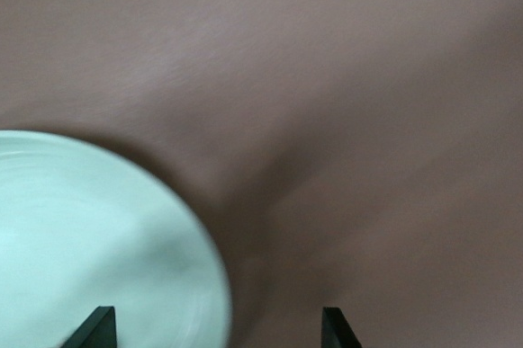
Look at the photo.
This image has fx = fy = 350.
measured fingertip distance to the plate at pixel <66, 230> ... 98 mm
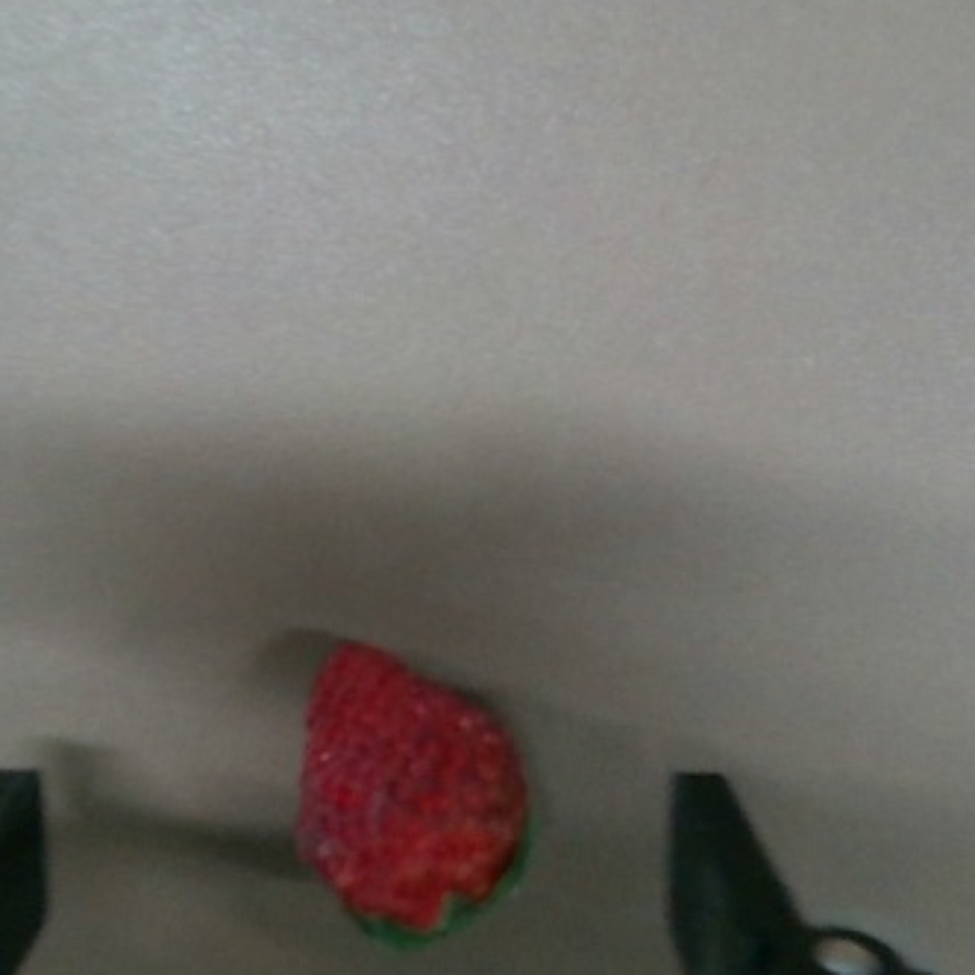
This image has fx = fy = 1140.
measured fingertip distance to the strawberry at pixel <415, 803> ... 29 mm
